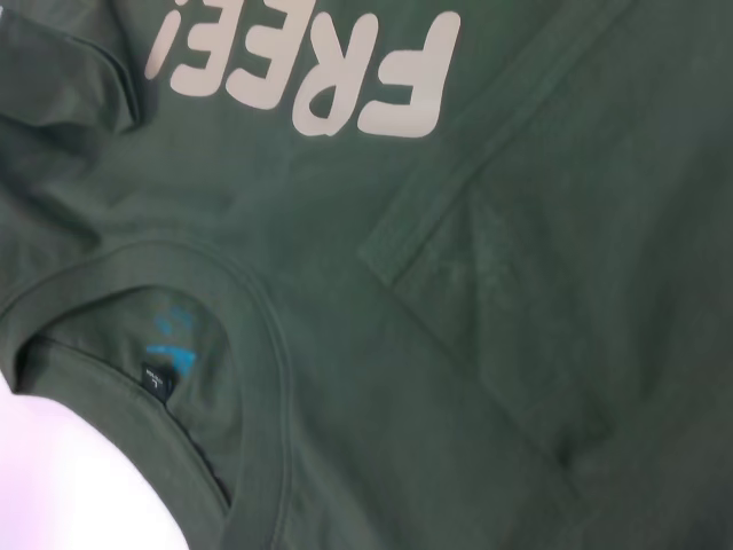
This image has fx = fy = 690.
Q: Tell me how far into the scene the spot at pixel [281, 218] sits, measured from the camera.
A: 11.4 in
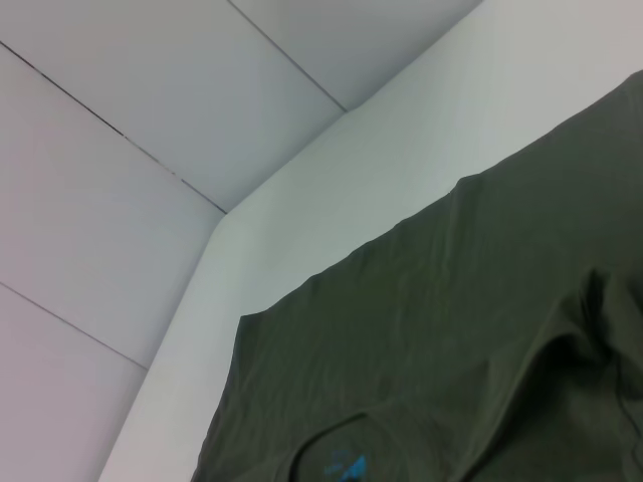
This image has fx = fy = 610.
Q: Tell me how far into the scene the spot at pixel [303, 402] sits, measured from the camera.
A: 21.9 in
